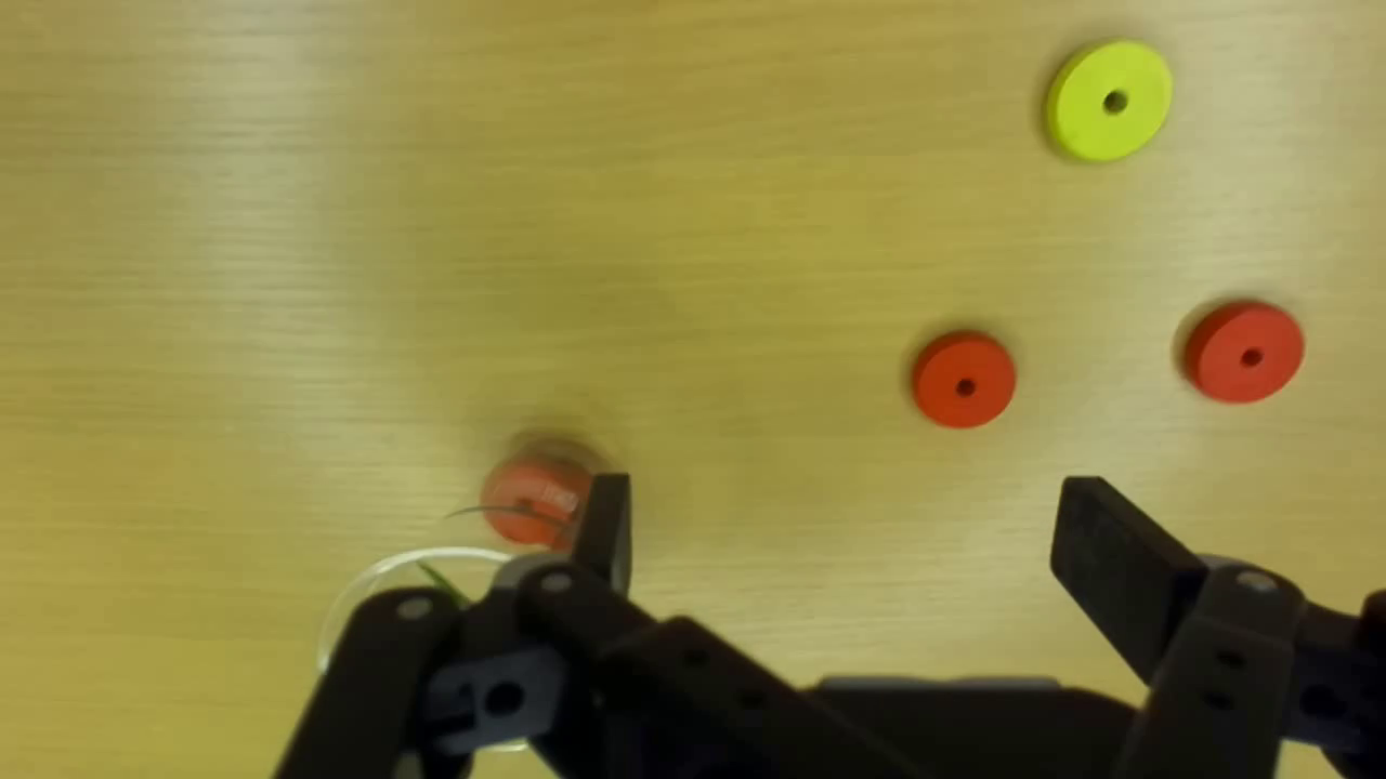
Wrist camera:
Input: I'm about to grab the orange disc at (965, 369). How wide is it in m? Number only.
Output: 0.037
